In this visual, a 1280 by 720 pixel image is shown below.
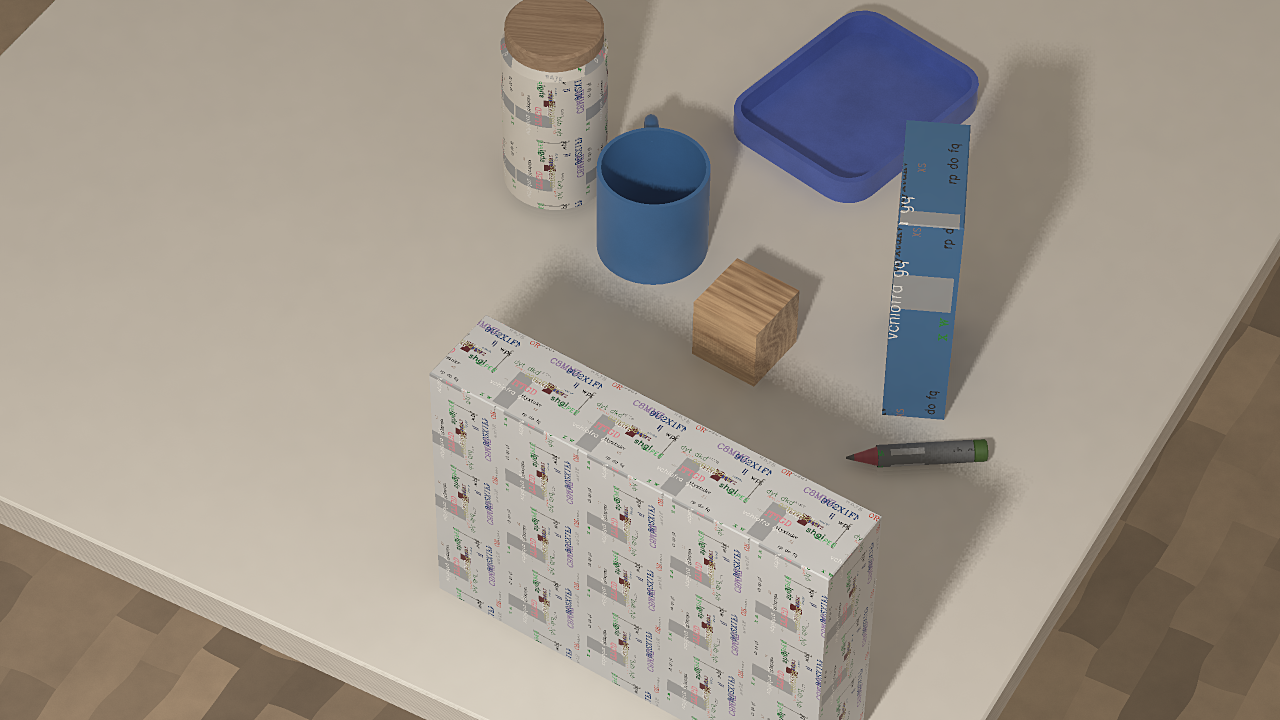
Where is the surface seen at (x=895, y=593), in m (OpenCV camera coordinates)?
(0.166, 0.152, 2.413)

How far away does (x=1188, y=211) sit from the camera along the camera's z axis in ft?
8.697

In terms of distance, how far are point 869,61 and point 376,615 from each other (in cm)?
62.2

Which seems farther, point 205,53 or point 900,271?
point 205,53

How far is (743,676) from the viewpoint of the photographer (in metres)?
2.268

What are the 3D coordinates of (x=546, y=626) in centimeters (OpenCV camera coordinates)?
(-5.9, 16.9, 236.5)

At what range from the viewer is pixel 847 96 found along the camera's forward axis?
2723 millimetres

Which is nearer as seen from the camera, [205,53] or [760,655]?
[760,655]

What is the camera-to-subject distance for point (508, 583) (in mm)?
2359

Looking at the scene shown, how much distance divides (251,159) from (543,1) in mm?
259

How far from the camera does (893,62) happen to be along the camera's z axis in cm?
274.8

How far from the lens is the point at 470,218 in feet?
8.658

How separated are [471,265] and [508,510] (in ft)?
1.132

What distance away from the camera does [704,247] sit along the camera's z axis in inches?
102.54

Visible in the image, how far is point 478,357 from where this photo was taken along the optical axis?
2266 millimetres

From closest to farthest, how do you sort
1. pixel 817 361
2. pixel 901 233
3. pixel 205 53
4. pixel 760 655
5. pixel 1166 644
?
pixel 760 655 < pixel 901 233 < pixel 817 361 < pixel 205 53 < pixel 1166 644

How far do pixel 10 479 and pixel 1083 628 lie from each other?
133.7 centimetres
